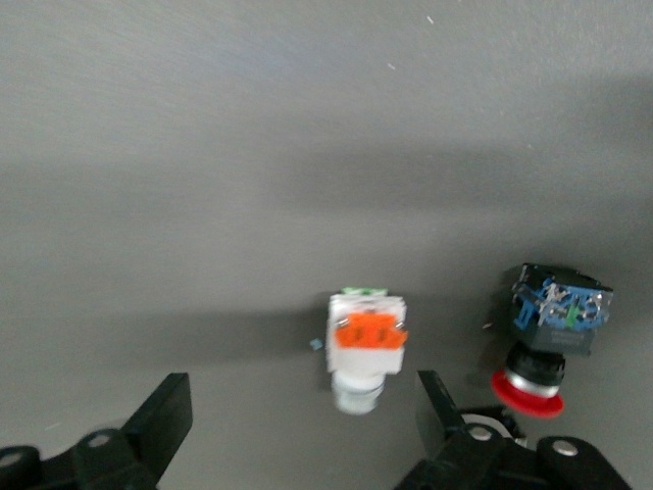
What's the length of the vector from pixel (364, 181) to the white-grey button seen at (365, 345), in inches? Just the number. 3.2
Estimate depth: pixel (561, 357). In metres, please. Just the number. 0.208
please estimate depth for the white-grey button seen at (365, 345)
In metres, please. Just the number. 0.195
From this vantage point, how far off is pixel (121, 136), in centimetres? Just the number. 18.4
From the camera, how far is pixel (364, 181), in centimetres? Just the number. 19.6
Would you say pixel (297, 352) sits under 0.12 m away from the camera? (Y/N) N
